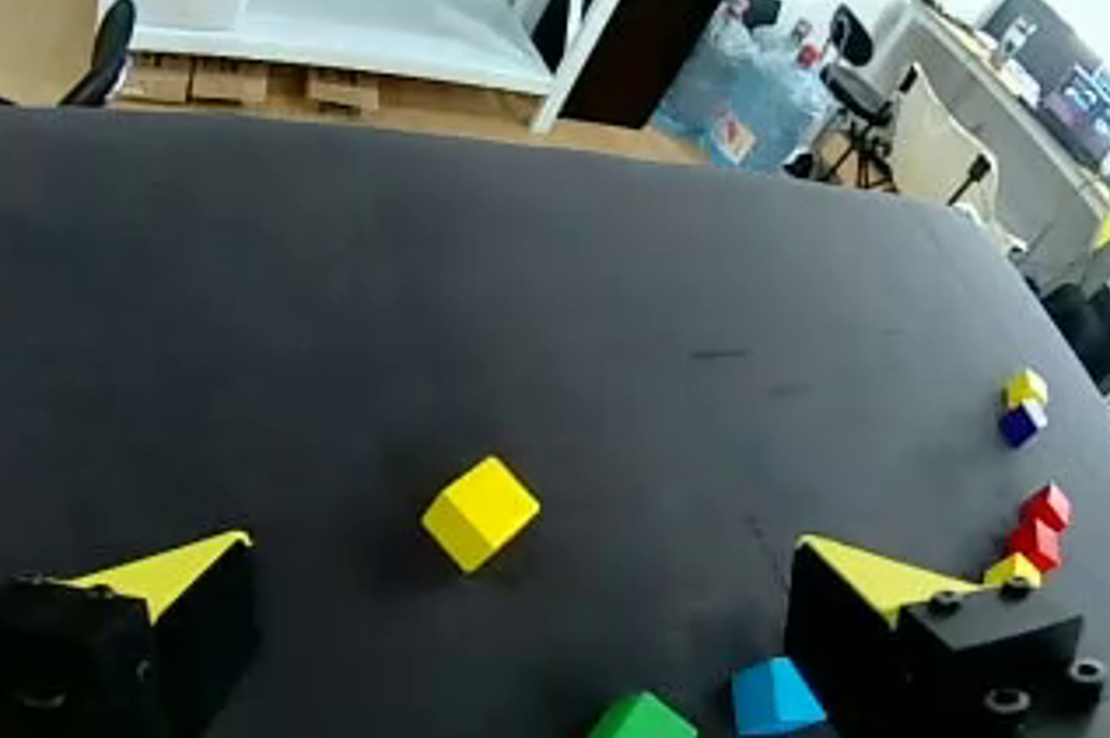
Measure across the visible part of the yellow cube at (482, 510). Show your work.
Real size ≈ 4.2 cm
Endpoints: (441, 546), (518, 480)
Size in the image = √((518 − 441)² + (546 − 480)²) = 101 px
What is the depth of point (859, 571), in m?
0.088
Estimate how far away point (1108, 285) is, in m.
1.995
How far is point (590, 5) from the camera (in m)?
1.827
